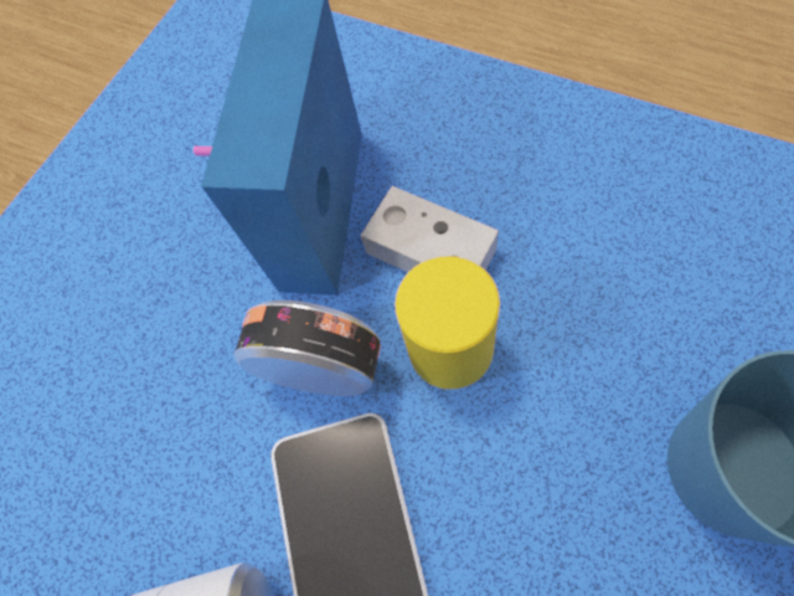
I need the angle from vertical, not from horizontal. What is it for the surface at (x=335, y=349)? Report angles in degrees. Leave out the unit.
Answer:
53
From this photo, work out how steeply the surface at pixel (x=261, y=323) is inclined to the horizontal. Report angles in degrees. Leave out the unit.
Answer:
28
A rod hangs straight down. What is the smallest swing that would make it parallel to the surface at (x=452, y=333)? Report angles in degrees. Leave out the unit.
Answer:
90
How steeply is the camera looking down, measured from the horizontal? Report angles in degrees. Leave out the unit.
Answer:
66
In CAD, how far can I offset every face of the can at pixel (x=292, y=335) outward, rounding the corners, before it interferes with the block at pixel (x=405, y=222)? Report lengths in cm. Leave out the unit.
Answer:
6.4
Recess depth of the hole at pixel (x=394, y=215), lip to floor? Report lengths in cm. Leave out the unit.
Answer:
0.7
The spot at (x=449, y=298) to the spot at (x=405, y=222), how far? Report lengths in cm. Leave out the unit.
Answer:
10.5
